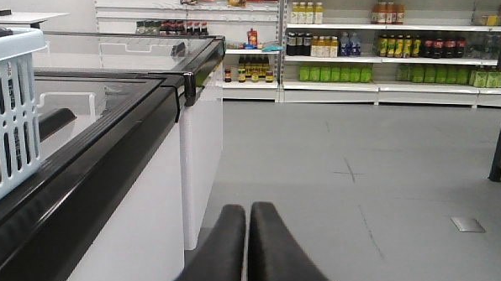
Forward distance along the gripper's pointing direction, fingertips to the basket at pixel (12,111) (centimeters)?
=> 27.5 centimeters
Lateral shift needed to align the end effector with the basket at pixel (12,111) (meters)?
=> left 0.219 meters
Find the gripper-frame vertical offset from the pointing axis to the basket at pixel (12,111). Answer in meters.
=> down 0.060 meters
